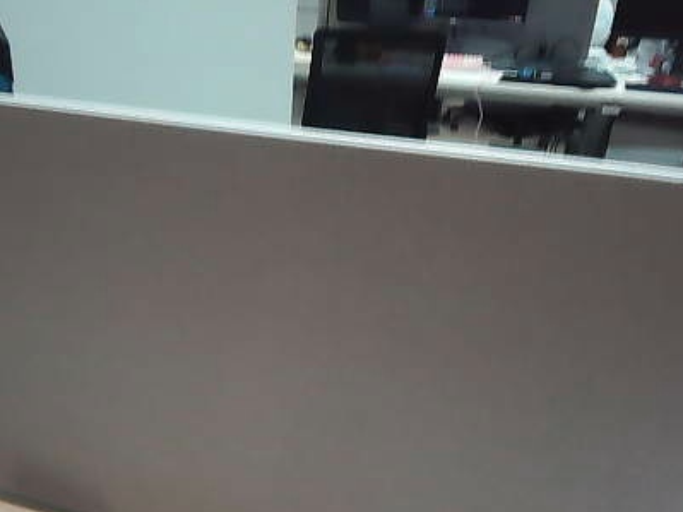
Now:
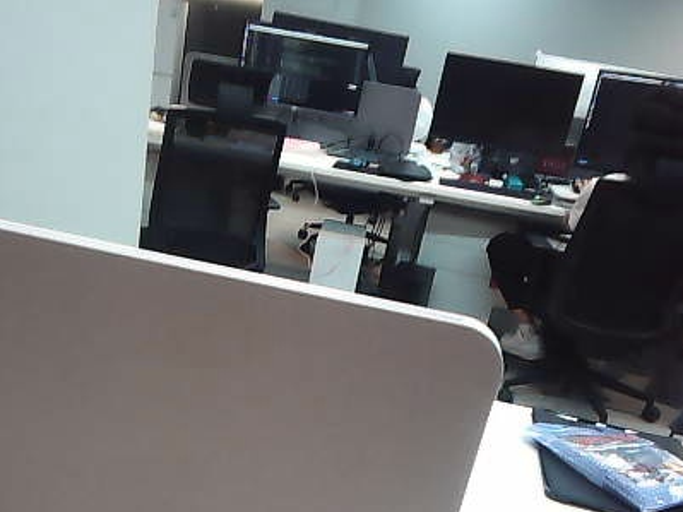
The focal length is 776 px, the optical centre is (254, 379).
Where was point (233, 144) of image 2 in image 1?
[386, 67]
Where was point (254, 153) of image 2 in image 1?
[409, 75]
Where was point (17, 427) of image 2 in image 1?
[152, 366]
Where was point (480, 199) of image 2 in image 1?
[676, 102]
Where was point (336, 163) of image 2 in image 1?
[503, 76]
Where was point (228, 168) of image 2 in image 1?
[381, 91]
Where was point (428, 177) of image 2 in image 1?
[612, 82]
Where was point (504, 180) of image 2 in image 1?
out of view
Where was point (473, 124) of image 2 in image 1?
[664, 17]
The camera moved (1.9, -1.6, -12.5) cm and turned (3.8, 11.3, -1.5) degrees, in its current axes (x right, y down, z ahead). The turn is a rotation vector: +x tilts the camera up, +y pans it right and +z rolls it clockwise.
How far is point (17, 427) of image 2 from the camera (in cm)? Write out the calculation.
Match in image 1: (152, 366)
Lens distortion: small
Without the rotation = (152, 366) rotated by (-3.8, -11.3, 1.5) degrees = (-11, 413)
Disparity in x = -11 − 17 = -28 px
Pixels from centre = -11 − 254 = -265 px
Depth = (focal length × move right − pixels from centre × move ahead) ÷ disparity = (776 × 1.9 − (-265) × (-12.5)) ÷ (-28) = (1474.4 − 3312.5) ÷ (-28) = -1838.1 ÷ (-28) = 65.6 cm
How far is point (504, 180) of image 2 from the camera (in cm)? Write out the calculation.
Match in image 1: out of view, so can't triangulate
Depth ≈ 367.9 cm
